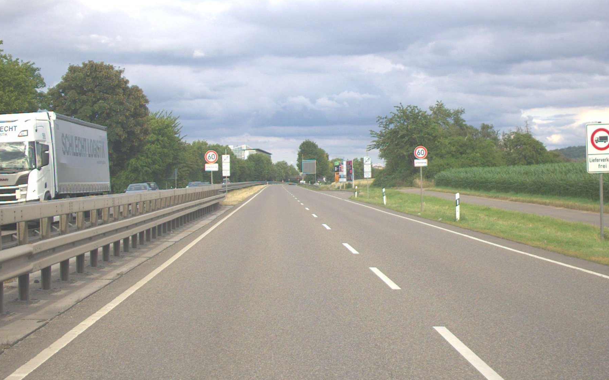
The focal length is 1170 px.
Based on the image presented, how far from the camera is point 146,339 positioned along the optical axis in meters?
10.7

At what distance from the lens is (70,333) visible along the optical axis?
11059mm

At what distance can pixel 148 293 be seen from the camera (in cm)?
1501

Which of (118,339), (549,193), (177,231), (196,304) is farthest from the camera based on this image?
(549,193)

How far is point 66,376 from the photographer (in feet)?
29.1

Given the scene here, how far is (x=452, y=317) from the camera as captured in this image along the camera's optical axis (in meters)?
12.7

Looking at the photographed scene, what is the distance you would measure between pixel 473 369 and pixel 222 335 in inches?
110

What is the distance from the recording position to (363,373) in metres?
8.99

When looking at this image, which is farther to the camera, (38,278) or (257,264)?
(257,264)

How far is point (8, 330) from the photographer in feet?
37.1

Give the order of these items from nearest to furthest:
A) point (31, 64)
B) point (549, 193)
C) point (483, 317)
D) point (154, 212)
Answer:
point (483, 317) < point (154, 212) < point (549, 193) < point (31, 64)

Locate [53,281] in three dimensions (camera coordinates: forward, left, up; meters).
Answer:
(15.32, 3.29, -1.19)

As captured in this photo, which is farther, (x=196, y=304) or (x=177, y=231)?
(x=177, y=231)

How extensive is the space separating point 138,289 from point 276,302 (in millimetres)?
2244

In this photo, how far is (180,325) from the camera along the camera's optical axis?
38.5 feet

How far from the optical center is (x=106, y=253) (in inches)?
762

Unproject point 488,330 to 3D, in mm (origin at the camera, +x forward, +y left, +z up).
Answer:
(11708, -1837, -1398)

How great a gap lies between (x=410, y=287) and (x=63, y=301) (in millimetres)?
4861

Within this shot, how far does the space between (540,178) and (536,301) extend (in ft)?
181

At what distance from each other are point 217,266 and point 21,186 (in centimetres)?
2003

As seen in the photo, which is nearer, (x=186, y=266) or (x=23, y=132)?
(x=186, y=266)

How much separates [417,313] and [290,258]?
847 centimetres

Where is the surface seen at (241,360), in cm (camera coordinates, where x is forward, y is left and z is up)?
(959, 51, -139)
